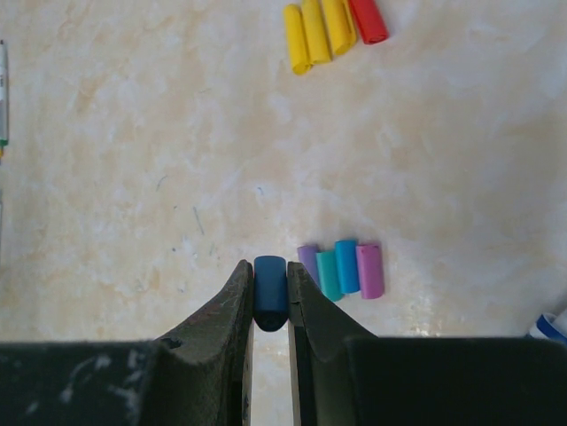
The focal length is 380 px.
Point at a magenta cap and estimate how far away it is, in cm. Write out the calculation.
Position in the image: (368, 250)
Opposite edges: (367, 244), (373, 298)
Apparent size = √((373 - 367)² + (298 - 244)²) = 54 px
Physical size ≈ 3.0 cm
Depth = focal length · physical size / apparent size = 380 · 3.0 / 54 = 21.1 cm
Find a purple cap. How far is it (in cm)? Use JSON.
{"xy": [308, 250], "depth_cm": 23.8}
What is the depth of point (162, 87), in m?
0.322
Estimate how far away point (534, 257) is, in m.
0.177
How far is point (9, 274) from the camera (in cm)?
51.3
